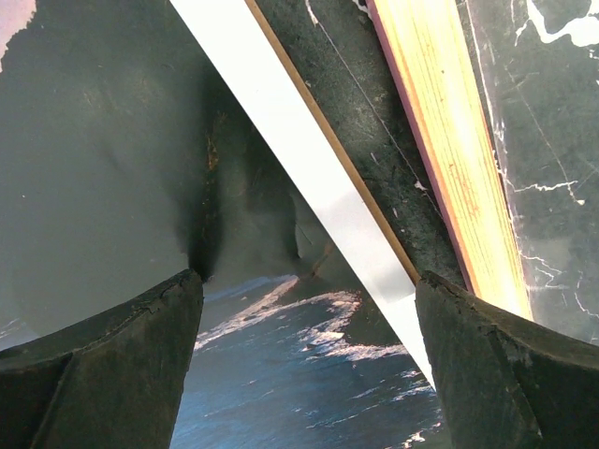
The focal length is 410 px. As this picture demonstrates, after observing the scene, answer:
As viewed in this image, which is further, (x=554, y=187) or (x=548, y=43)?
(x=554, y=187)

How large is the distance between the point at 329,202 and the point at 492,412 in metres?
0.08

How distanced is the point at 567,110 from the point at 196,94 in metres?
0.11

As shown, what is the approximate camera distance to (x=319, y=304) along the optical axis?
0.523ft

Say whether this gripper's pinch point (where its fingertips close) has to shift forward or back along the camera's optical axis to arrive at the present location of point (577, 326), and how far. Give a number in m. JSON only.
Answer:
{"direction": "forward", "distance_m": 0.025}

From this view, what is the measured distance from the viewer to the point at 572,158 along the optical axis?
0.426 ft

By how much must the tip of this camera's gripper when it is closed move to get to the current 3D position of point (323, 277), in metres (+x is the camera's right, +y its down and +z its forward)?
(0.006, 0.001, 0.003)

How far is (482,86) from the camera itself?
0.12 metres

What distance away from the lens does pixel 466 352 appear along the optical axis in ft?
0.32

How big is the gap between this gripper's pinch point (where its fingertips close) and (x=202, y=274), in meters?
0.04

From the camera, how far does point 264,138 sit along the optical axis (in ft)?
0.40

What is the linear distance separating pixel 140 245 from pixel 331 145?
0.247 ft

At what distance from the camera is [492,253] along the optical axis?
0.15 m

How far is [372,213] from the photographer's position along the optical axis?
0.14 m

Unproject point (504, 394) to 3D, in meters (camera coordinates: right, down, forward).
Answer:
(0.041, 0.034, 0.078)

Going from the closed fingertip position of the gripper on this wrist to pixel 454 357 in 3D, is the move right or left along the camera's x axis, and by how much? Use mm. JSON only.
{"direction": "right", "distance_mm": 38}

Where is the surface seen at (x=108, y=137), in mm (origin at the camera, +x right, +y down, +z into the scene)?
(-57, -26, 122)

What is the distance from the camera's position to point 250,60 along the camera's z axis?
0.362ft

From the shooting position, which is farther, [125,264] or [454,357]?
[125,264]

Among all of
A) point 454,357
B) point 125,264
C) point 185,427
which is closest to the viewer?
point 454,357

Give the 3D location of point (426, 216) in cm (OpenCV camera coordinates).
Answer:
(4.5, -0.3, 14.3)

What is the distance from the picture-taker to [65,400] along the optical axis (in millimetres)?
68

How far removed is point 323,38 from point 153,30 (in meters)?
0.04

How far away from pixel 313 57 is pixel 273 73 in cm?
1.2

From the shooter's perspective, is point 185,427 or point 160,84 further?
point 185,427

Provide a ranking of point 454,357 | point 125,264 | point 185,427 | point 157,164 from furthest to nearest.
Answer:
point 185,427 > point 125,264 > point 157,164 > point 454,357
